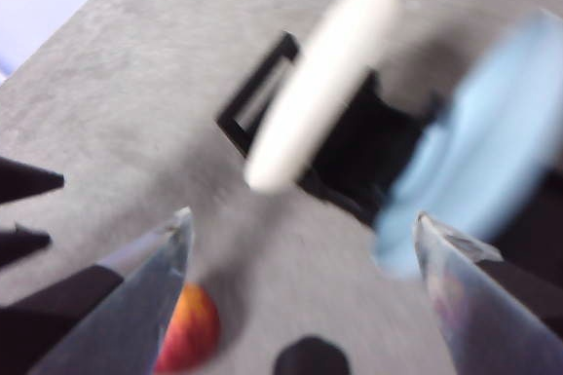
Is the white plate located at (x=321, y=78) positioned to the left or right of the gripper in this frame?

Hmm, right.

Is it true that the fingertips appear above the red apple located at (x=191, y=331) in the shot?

Yes.

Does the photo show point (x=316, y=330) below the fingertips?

Yes.

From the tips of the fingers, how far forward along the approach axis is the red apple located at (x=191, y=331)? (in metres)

About 0.146 m, forward only.

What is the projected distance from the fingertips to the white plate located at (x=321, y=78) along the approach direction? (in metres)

Approximately 0.150 m.

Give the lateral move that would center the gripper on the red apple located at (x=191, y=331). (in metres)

Close to 0.086 m left.

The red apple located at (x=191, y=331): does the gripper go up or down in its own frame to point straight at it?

Go down.

